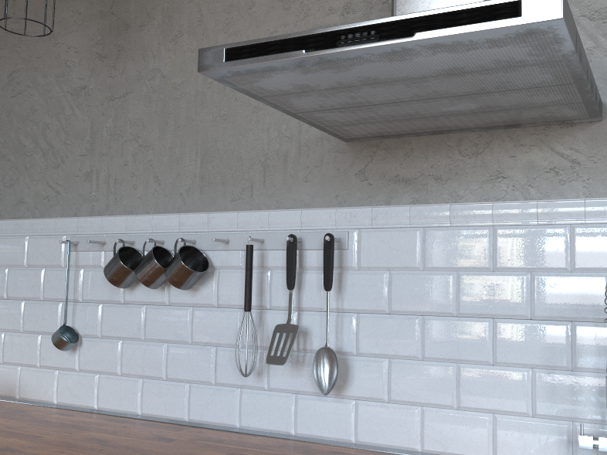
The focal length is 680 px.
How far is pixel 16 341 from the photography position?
2550mm

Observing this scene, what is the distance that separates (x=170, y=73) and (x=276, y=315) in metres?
0.94

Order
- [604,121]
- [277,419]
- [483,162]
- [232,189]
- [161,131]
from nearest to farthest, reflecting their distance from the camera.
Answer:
1. [604,121]
2. [483,162]
3. [277,419]
4. [232,189]
5. [161,131]

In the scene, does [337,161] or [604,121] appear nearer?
[604,121]

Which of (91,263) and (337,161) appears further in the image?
(91,263)

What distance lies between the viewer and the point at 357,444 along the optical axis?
188 cm

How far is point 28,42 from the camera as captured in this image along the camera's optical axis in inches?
108

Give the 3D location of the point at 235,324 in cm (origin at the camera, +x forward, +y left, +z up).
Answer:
(210, 21, -30)

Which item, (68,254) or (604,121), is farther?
(68,254)

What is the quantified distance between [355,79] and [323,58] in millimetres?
134

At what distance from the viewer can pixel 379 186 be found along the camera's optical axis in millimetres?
1962

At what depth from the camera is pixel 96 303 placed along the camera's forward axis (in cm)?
239

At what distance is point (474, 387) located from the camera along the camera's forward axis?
1.74 metres

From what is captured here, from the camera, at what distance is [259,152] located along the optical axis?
2.17 meters

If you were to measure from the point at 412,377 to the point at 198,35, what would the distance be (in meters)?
1.33

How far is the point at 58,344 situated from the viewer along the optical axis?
2.33 meters

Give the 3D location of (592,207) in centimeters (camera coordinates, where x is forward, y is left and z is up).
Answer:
(164, -70, 5)

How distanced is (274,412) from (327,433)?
0.59 ft

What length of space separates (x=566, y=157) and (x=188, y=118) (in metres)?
1.23

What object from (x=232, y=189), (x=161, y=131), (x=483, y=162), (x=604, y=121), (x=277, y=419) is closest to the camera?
(x=604, y=121)

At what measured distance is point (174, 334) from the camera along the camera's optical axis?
2.21 metres

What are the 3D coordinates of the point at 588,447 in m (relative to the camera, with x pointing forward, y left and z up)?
(1.51, -0.63, -0.49)

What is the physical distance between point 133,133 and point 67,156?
1.04 ft
